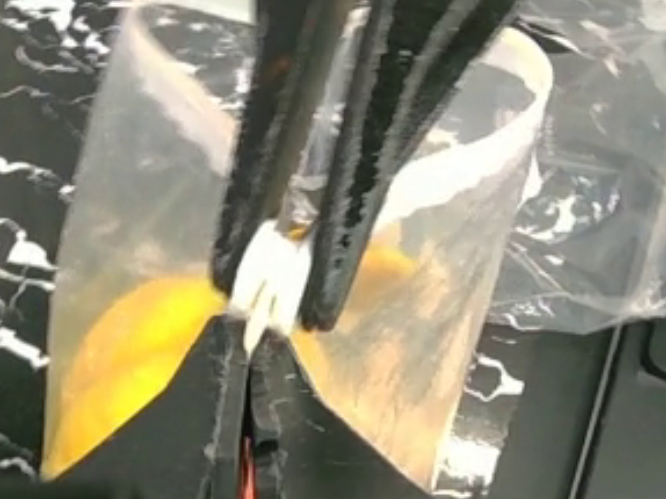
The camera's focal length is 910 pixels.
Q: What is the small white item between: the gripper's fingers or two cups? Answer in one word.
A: Fingers
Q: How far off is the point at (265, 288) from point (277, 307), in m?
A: 0.003
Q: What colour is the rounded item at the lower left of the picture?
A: Bright yellow-orange
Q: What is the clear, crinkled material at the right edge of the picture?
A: It is a sheet or bag of transparent plastic.
